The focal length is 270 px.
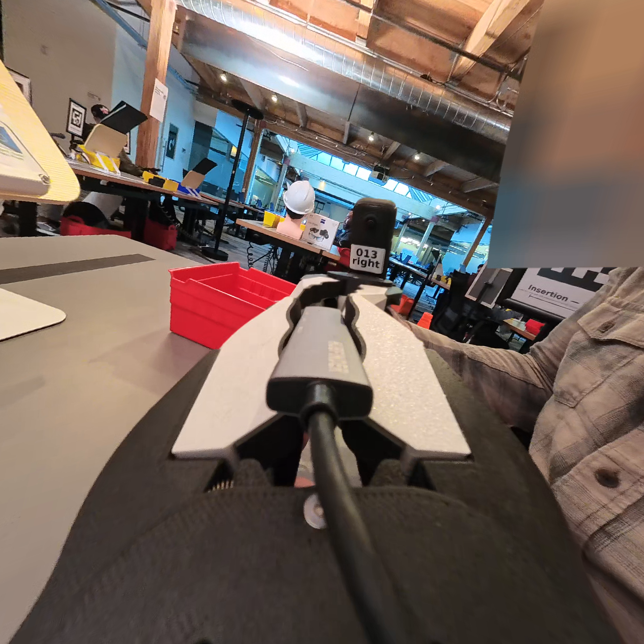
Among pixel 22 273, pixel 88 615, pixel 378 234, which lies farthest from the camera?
pixel 22 273

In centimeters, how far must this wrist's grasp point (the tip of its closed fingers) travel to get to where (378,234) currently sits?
17.8

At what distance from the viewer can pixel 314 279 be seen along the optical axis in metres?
0.254

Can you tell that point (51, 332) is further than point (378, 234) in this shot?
Yes

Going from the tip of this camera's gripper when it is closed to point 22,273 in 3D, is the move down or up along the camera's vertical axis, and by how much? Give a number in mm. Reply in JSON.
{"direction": "up", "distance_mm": 71}

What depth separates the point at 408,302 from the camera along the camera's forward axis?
4.526m

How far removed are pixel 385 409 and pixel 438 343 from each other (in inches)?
12.43

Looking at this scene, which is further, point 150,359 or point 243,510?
point 150,359

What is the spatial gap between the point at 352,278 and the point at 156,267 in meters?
0.623

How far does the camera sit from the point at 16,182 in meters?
0.295

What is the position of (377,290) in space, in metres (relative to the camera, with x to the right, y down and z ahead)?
(0.048, -0.027, 0.233)

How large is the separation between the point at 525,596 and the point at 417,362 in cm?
5.5

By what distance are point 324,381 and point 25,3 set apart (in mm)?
8900

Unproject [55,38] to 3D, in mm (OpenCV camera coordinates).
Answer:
(-4791, -5098, 4851)

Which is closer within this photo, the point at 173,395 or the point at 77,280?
the point at 173,395

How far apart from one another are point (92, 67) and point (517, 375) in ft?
26.360

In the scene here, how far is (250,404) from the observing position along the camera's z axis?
7.3cm

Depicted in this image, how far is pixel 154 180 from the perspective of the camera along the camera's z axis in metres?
2.713

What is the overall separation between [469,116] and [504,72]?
62.7 centimetres

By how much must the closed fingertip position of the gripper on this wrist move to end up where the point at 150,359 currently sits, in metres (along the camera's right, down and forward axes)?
(-0.232, 0.061, 0.221)

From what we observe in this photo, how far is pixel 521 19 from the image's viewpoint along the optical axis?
2.640 meters

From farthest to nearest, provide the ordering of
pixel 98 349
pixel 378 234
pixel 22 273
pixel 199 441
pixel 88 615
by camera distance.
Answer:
pixel 22 273, pixel 98 349, pixel 378 234, pixel 199 441, pixel 88 615

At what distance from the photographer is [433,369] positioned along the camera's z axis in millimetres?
85

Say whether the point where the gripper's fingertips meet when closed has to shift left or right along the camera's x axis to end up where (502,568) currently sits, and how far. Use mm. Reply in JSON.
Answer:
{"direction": "right", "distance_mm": 28}

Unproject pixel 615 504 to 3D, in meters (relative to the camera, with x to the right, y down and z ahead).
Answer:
(0.198, 0.123, 0.183)

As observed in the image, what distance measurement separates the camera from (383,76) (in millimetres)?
3177

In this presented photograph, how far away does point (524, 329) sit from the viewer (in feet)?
7.812
